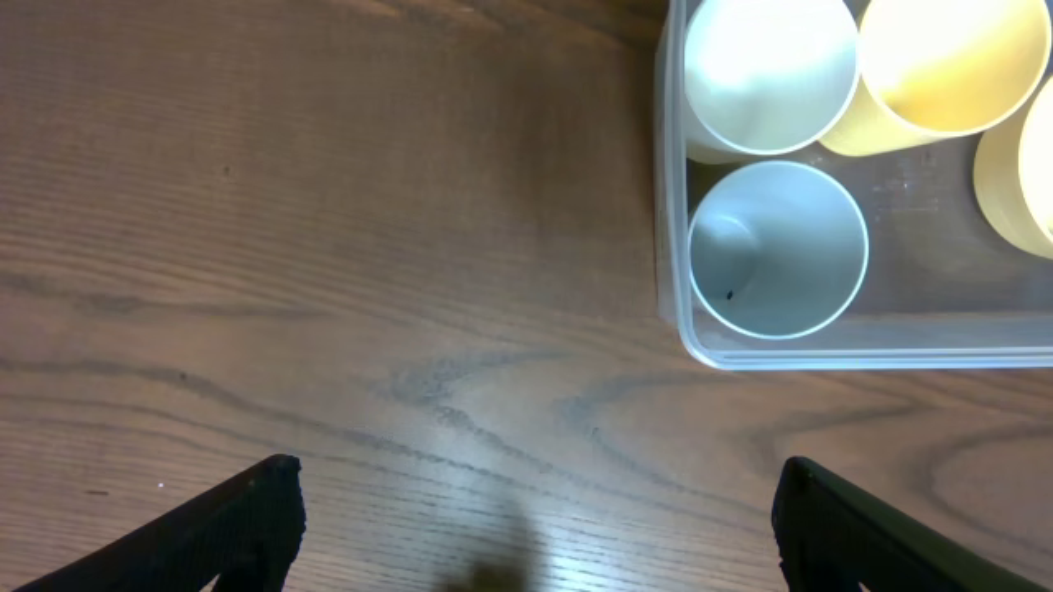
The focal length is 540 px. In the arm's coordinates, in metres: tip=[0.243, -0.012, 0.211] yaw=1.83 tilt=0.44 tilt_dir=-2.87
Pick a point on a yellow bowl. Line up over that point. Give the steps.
Yellow bowl: pixel (1014, 163)
Where the gripper would land: (530, 348)
Offset right in the image ≈ 0.243 m
Offset up in the image ≈ 0.100 m
Image right, in the arm's axes = (cos(yaw), sin(yaw)) = (cos(1.83), sin(1.83)) = (-0.256, 0.967)
Image up, in the arm's axes = (-sin(yaw), cos(yaw)) = (-0.967, -0.256)
Move = offset right · image right + offset up · image up = 0.243 · (-0.256, 0.967) + 0.100 · (-0.967, -0.256) = (-0.159, 0.209) m
Target = tip + move = (0.243, -0.012) + (-0.159, 0.209) = (0.084, 0.197) m
Distance to move = √((-0.159)² + 0.209²) = 0.263 m
Already lined up (within 0.02 m)? 0.263 ≥ 0.02, so no
